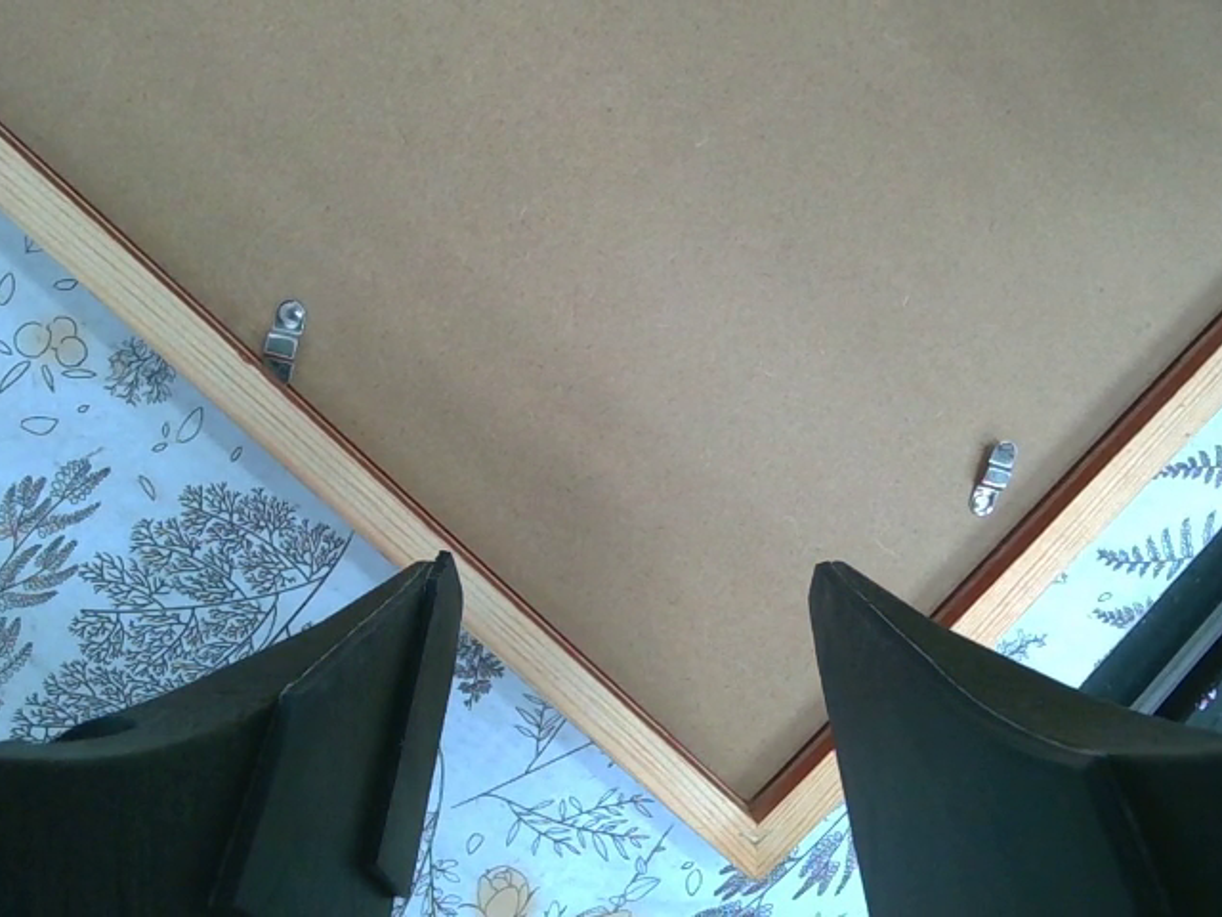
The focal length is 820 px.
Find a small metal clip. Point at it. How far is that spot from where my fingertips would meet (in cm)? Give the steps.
Where the fingertips would meet: at (635, 571), depth ≈ 14.9 cm
Small metal clip: at (999, 459), depth ≈ 24.6 cm
Forward = object depth − fingertip depth = 24.6 − 14.9 = 9.7 cm
Right of the fingertips ≈ 10.8 cm
Down from the fingertips ≈ -2.1 cm
Total distance = √(forward² + right² + down²) = √(9.7² + 10.8² + (-2.1)²) = 14.7 cm
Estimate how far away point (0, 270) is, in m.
0.21
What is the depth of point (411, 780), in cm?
12.0
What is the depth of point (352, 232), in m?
0.22
